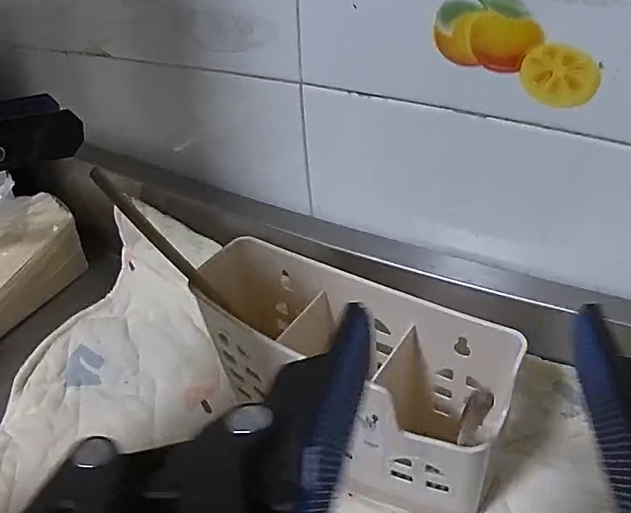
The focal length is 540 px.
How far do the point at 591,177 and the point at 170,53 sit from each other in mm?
344

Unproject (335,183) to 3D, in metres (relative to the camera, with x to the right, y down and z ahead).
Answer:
(0.014, -0.054, 0.399)

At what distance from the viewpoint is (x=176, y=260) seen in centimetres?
31.3

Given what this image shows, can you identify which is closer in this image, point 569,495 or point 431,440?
point 431,440

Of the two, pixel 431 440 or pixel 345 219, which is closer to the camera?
pixel 431 440

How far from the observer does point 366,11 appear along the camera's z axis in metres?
0.307

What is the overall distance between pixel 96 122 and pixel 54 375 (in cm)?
26.8

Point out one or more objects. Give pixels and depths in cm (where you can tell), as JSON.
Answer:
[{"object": "steel ledge", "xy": [558, 296], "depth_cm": 32.9}, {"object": "metal utensil", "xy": [473, 415]}]

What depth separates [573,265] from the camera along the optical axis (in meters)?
0.325

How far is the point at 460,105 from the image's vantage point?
1.006ft

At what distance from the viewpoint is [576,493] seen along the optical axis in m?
0.321

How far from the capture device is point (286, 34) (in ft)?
1.149

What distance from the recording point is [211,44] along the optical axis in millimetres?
393

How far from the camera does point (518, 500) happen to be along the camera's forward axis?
328 mm

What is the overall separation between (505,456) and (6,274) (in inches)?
19.82

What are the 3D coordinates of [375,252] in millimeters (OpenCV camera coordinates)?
(43, -3, 388)

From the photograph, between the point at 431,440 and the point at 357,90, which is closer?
the point at 431,440

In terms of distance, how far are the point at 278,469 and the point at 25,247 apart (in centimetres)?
55.6
